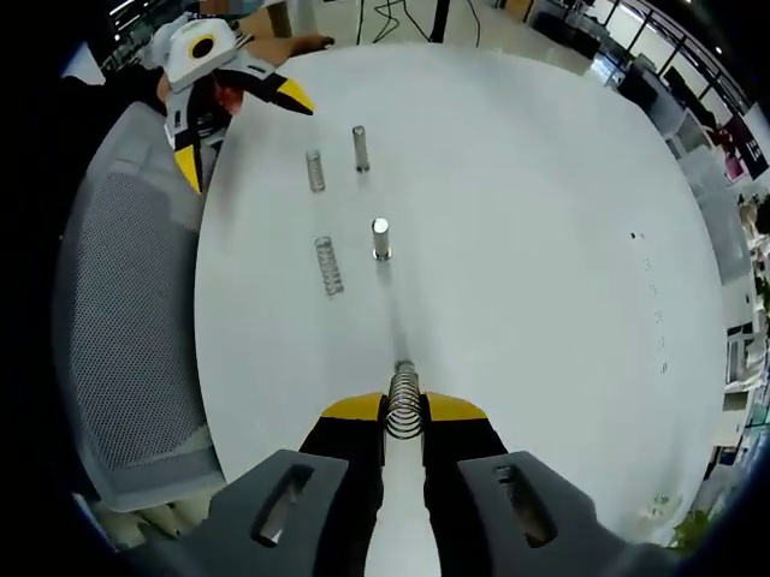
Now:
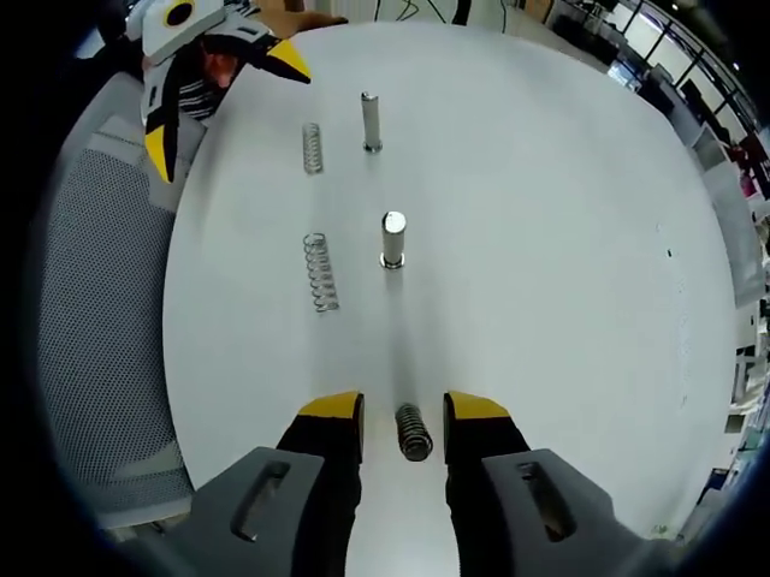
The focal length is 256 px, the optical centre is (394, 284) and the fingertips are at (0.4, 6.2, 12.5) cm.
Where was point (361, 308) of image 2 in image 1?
[361, 291]
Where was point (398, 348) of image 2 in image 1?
[392, 328]
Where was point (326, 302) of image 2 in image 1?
[334, 287]
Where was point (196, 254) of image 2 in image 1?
[223, 259]
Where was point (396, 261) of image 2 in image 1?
[384, 254]
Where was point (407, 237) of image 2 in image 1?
[392, 236]
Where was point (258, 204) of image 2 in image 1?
[274, 217]
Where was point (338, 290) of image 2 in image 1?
[343, 278]
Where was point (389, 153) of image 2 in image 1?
[378, 168]
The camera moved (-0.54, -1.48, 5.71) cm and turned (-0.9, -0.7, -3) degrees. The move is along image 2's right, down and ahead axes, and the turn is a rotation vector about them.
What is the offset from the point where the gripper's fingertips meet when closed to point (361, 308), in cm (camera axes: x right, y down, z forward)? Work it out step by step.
Match in image 1: (361, 291)
Lens distortion: small
With the camera's turn undone = (361, 291) rotated by (0.9, 0.7, 3) degrees = (364, 285)
Parallax in y = 285 − 308 = -23 px
Pixels from centre = 285 − 284 = 1 px
Depth = (focal length × move down − pixels from centre × move ahead) / parallax = (256 × (-1.48) − 1 × 5.71) / (-23) = (-378.88 − 5.71) / (-23) = -384.59 / (-23) = 16.7 cm
Right of the camera = (x − centre x) × depth / focal length = (361 − 394) × 16.7 / 256 = -2.2 cm
Down from the camera = (y − centre y) × depth / focal length = (308 − 284) × 16.7 / 256 = 1.6 cm
From the fingertips = (right, down, depth) − fingertips = (-2.2, 1.6, 16.7) − (0.4, 6.2, 12.5) = (-2.6, -4.6, 4.2) cm
Is that point where the fingertips would close? no
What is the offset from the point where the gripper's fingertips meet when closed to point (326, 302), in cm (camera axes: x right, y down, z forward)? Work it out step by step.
Match in image 1: (334, 287)
Lens distortion: small
With the camera's turn undone = (334, 287) rotated by (0.9, 0.7, 3) degrees = (337, 280)
Parallax in y = 280 − 302 = -22 px
Pixels from centre = 280 − 284 = -4 px
Depth = (focal length × move down − pixels from centre × move ahead) / parallax = (256 × (-1.48) − (-4) × 5.71) / (-22) = (-378.88 − (-22.84)) / (-22) = -356.04 / (-22) = 16.2 cm
Right of the camera = (x − centre x) × depth / focal length = (326 − 394) × 16.2 / 256 = -4.3 cm
Down from the camera = (y − centre y) × depth / focal length = (302 − 284) × 16.2 / 256 = 1.1 cm
From the fingertips = (right, down, depth) − fingertips = (-4.3, 1.1, 16.2) − (0.4, 6.2, 12.5) = (-4.7, -5.1, 3.7) cm
Is that point where the fingertips would close? no
